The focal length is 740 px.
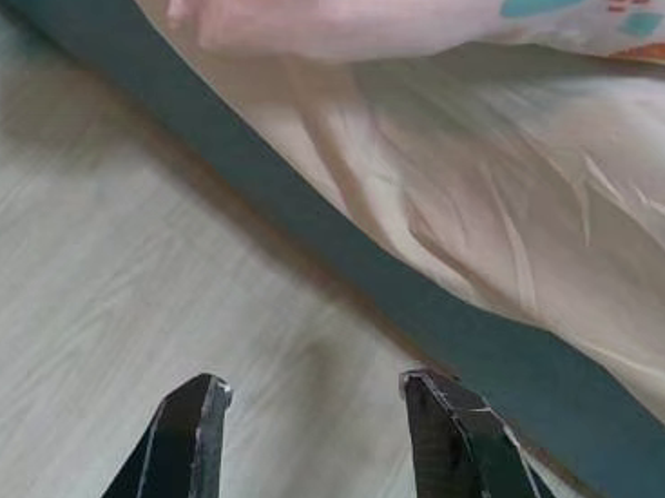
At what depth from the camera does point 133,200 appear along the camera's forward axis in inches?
29.63

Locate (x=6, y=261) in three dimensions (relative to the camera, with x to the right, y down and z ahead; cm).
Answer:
(-31.8, 1.2, 68.3)

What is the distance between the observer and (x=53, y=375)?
2.180ft

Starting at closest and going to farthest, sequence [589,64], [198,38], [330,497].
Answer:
[198,38], [589,64], [330,497]

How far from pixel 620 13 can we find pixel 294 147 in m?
0.28

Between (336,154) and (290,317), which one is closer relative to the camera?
(336,154)

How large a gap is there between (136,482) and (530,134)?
424 millimetres

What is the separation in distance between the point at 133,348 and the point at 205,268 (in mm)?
113

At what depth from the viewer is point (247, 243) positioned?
2.569 ft

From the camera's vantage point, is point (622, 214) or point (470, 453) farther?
point (622, 214)

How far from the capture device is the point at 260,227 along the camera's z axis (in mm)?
797

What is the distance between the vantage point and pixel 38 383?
658 mm

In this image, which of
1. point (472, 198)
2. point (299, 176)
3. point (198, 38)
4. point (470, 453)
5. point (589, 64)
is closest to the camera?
point (470, 453)

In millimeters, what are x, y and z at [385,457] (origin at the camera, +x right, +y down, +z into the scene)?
(52, 216, 762)

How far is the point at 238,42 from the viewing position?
0.33 metres

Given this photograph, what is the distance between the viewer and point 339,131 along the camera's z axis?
1.788 feet

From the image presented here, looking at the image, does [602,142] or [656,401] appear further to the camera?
[656,401]

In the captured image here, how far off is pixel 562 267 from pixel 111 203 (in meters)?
0.45

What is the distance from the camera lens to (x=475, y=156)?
50.5 cm

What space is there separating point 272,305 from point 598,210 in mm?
377

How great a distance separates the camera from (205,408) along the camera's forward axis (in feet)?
0.33

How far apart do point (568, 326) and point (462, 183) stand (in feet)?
0.46

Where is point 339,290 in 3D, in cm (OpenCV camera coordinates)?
(0.5, 4.5, 81.0)
